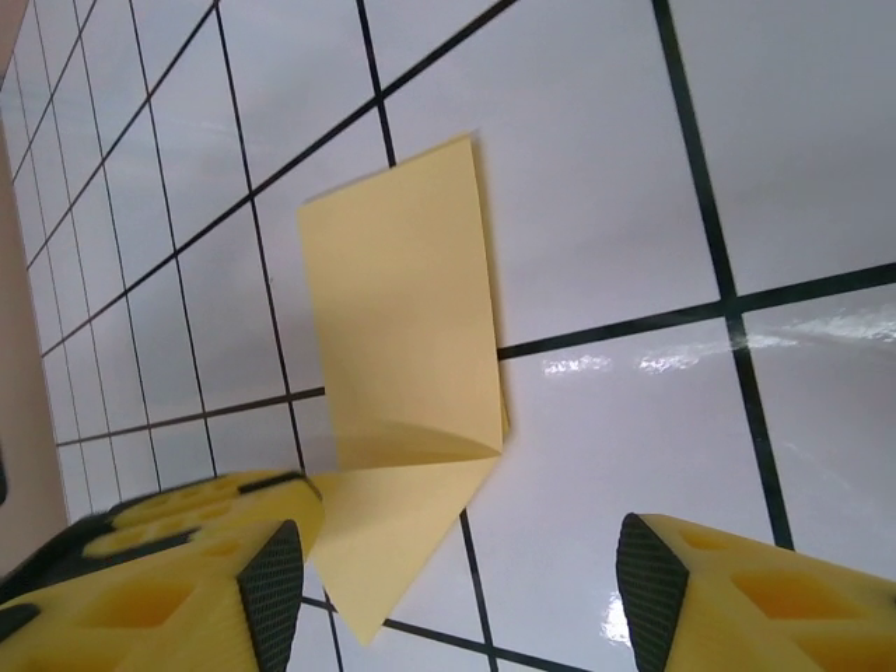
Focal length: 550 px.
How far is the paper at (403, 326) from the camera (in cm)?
20.9
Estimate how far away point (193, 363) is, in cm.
33.4
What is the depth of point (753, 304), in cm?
12.5
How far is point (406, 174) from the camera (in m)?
0.20
